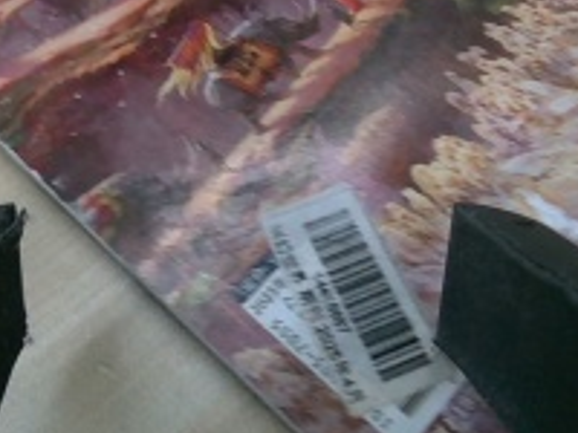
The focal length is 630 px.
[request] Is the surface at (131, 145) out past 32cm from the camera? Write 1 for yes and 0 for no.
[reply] 0
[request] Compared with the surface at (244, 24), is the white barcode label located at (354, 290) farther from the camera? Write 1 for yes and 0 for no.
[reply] 0
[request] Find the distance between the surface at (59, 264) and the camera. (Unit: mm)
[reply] 123mm.
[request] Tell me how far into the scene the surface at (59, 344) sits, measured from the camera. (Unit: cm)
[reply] 11.6cm.
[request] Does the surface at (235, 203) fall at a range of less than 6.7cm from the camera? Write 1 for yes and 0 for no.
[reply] 0
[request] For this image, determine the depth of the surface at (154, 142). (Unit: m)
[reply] 0.131m.
